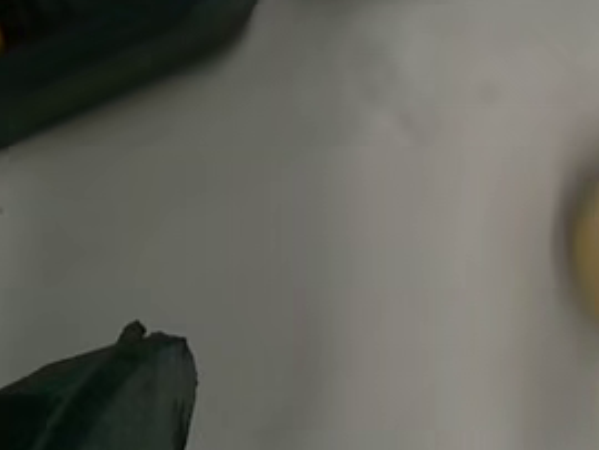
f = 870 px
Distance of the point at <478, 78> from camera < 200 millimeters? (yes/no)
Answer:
Yes.
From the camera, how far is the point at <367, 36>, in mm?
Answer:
Depth: 151 millimeters.
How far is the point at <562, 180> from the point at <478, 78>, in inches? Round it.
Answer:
My estimate is 1 inch.
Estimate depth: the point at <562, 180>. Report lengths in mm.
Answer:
I'd estimate 147 millimeters.
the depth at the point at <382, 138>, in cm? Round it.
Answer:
The point at <382, 138> sits about 15 centimeters away.
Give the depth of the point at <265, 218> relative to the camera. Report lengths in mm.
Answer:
The depth is 148 millimeters.
